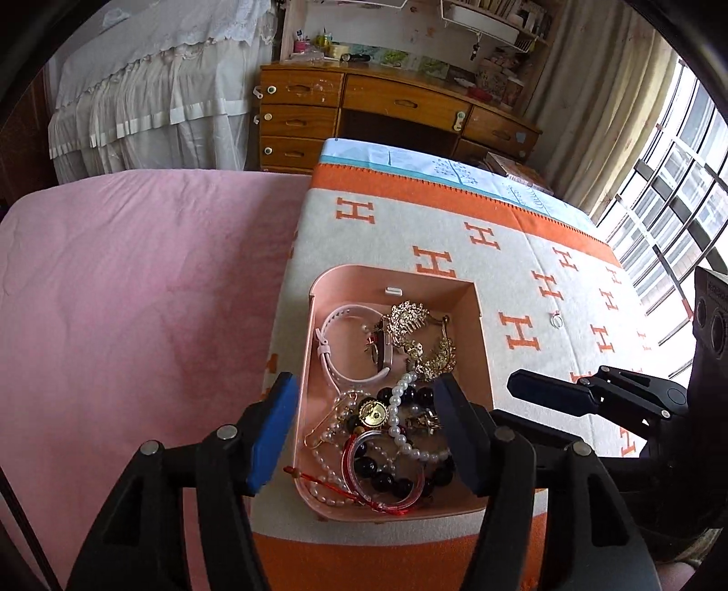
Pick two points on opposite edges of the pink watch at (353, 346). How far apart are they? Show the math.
Real size ≈ 5.4 cm
Opposite edges: (319, 358), (389, 334)
Size in the image = √((389 - 319)² + (358 - 334)²) = 74 px
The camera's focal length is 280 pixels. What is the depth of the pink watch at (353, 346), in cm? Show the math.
Depth = focal length × real size / size in the image = 280 × 5.4 / 74 = 20.4 cm
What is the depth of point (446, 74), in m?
1.067
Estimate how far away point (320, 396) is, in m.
0.197
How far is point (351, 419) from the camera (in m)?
0.182
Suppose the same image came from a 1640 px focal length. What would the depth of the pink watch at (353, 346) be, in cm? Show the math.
Depth = focal length × real size / size in the image = 1640 × 5.4 / 74 = 119.7 cm
